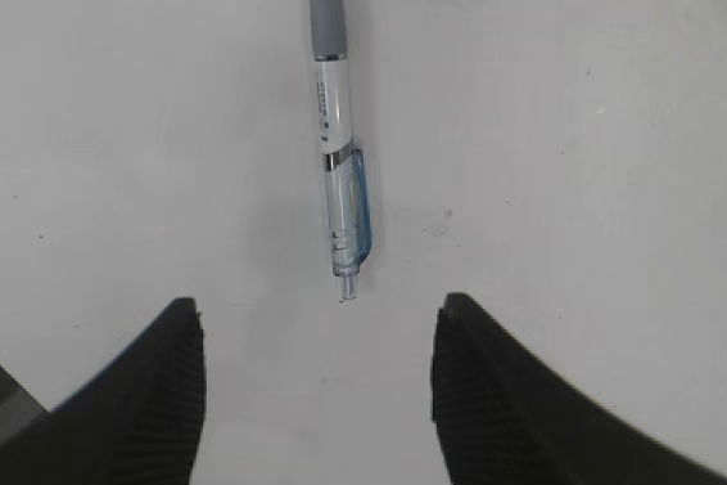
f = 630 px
**Question:** can u tell if the pen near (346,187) is left or right of gripper
A. left
B. right
**Answer:** B

**Question:** Along the approach direction, how far must the gripper still advance to reach the pen?
A. 32 mm
B. 60 mm
C. 112 mm
D. 17 mm
**Answer:** C

